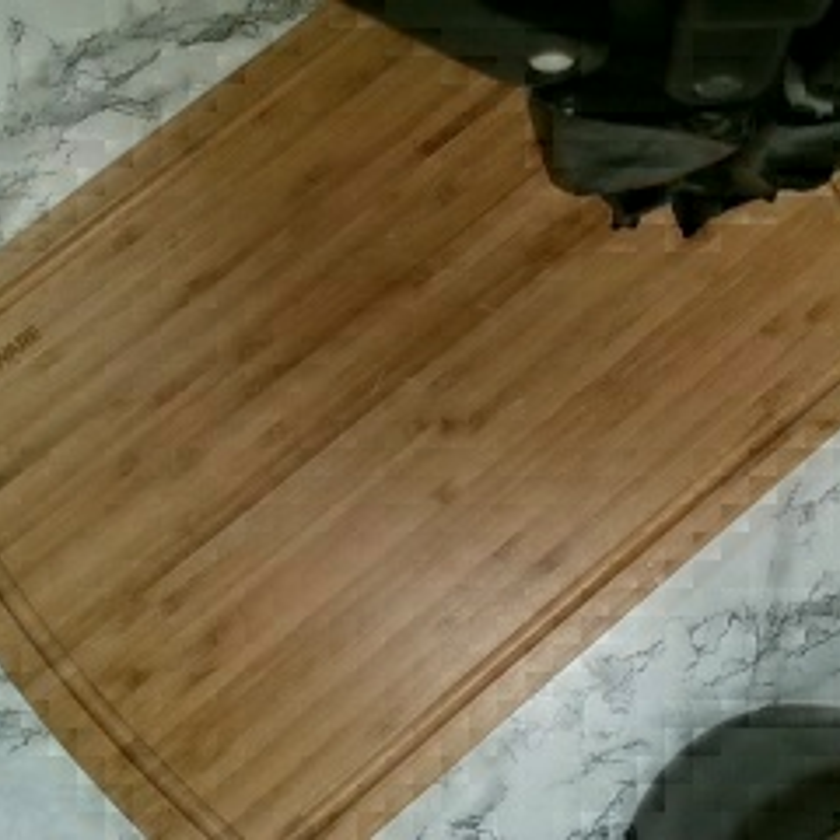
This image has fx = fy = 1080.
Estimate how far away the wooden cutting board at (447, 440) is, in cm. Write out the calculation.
Actual span ≈ 29.4 cm
Endpoints: (171, 122), (607, 624)
Apparent span = sqrt((607 - 171)^2 + (624 - 122)^2) = 665 px
Distance = focal length * actual span / apparent span = 1080 * 29.4 / 665 = 47.7 cm
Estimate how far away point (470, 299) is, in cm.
47.3
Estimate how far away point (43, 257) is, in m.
0.48
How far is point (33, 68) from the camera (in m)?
0.51
